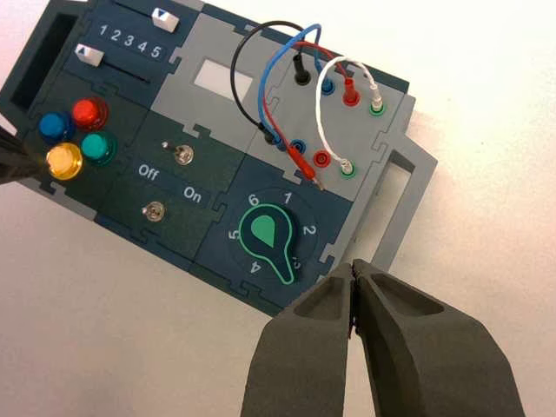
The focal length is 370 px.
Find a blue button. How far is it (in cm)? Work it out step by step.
Pixel: (56, 128)
Edges: (52, 112), (60, 142)
Size in pixels = √((60 - 52)² + (142 - 112)²) = 31 px
Real size ≈ 2.7 cm
Distance from the camera = focal length · real size / size in pixels = 370 · 2.7 / 31 = 32.2 cm
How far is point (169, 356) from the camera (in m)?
0.39
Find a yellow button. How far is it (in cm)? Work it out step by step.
Pixel: (64, 158)
Edges: (60, 143), (70, 178)
Size in pixels = √((70 - 60)² + (178 - 143)²) = 36 px
Real size ≈ 3.2 cm
Distance from the camera = focal length · real size / size in pixels = 370 · 3.2 / 36 = 32.9 cm
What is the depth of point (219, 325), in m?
0.38
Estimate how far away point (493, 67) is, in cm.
37.1
